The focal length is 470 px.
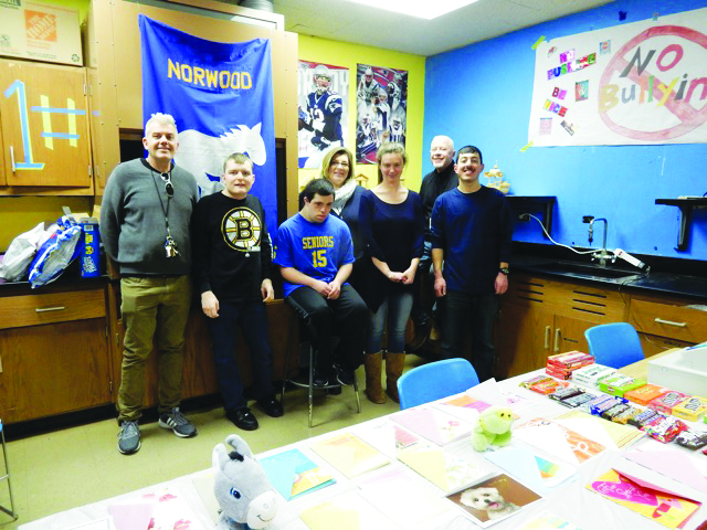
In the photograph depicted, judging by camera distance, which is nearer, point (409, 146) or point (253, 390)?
point (253, 390)

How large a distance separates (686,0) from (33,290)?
13.2ft

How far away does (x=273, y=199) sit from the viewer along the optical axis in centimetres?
298

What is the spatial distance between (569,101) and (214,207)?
2.62 m

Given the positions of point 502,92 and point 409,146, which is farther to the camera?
point 409,146

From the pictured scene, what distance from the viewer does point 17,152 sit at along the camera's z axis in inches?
104

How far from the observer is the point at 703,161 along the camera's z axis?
2830 mm

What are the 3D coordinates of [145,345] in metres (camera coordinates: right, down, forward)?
(-1.08, 0.41, 2.44)

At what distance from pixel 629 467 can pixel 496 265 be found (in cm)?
184

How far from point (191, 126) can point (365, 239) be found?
1.19m

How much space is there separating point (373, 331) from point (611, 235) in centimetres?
180

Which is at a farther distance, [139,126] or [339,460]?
[139,126]

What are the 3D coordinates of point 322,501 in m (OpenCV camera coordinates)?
(-0.07, 0.50, 1.00)

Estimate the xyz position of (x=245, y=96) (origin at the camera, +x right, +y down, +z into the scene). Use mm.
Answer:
(-647, -1013, 2838)

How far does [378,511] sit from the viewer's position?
96 cm

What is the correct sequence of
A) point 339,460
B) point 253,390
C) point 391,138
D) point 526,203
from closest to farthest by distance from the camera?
1. point 339,460
2. point 253,390
3. point 526,203
4. point 391,138

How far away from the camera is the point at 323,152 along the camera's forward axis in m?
4.09

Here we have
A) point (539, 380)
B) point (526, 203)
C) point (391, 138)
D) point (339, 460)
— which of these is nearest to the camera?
point (339, 460)

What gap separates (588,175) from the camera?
11.0 ft

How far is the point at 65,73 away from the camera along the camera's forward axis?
2727 mm

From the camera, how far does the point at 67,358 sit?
257cm

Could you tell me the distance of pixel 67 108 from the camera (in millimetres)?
2748

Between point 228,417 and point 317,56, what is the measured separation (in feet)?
9.64
